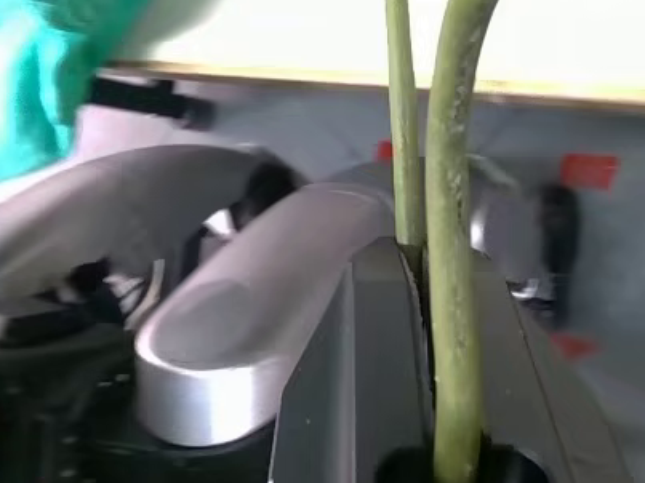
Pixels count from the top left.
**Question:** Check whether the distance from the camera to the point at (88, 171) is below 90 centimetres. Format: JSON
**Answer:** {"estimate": true}

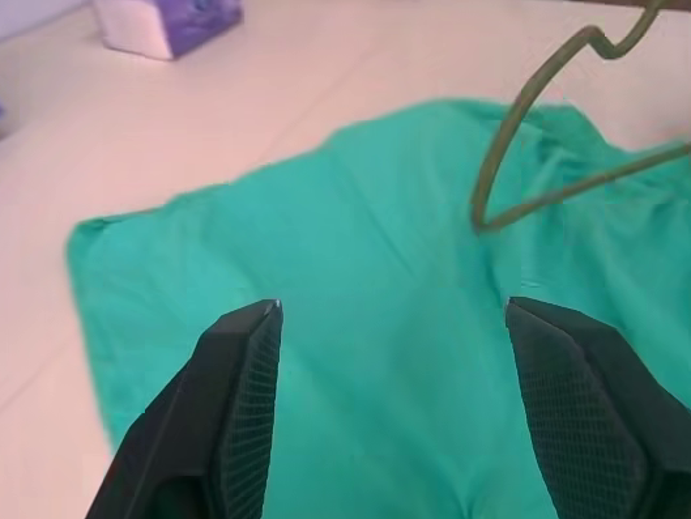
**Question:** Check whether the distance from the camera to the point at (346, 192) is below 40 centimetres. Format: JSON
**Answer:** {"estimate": true}

